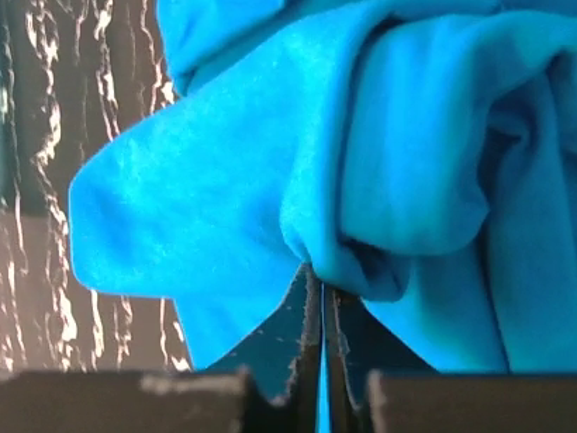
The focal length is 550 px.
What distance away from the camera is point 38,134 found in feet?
1.412

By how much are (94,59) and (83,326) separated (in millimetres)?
195

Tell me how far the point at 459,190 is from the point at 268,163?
0.181 ft

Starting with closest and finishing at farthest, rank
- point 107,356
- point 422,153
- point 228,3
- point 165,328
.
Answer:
1. point 422,153
2. point 228,3
3. point 165,328
4. point 107,356

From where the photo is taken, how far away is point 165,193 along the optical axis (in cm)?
17.1

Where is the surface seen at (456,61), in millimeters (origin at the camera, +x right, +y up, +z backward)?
(32, 29, -101)

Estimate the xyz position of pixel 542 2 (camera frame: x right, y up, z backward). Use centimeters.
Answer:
(5.4, 4.5, -11.1)

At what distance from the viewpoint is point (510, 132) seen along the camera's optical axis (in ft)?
0.375

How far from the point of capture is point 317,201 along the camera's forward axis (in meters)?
0.118

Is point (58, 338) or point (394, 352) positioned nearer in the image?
point (394, 352)

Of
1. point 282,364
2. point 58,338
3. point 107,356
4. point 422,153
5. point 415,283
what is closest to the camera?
point 282,364

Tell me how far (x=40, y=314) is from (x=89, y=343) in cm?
9.8

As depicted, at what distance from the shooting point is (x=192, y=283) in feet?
0.581

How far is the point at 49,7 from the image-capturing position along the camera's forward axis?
0.386 metres

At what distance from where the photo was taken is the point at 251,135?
0.146 meters

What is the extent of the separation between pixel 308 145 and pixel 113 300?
0.948 ft

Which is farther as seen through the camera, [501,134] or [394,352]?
[501,134]

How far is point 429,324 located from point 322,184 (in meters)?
0.046

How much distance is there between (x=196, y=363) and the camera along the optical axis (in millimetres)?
220

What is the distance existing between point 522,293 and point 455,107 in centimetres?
4.9

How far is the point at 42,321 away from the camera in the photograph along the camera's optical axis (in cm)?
48.3

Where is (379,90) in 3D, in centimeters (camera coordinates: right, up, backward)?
(1.9, 2.6, -11.2)
